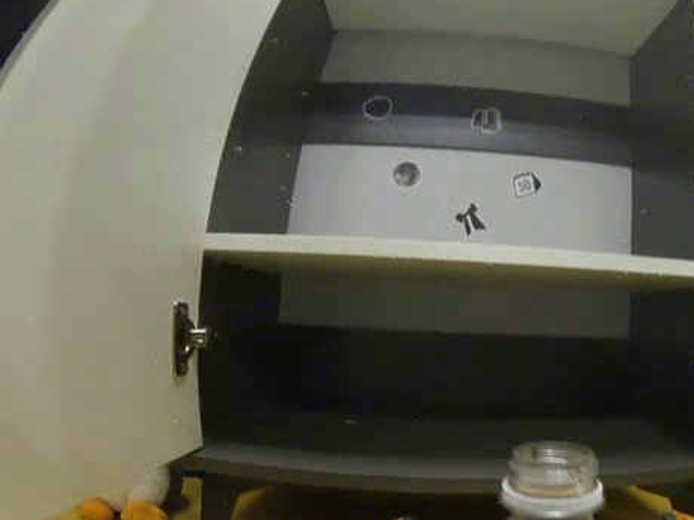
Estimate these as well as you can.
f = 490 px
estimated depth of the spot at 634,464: 32 cm.
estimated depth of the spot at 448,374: 61 cm.
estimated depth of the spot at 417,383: 62 cm.
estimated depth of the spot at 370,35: 70 cm.
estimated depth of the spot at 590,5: 53 cm.
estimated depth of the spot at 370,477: 36 cm.
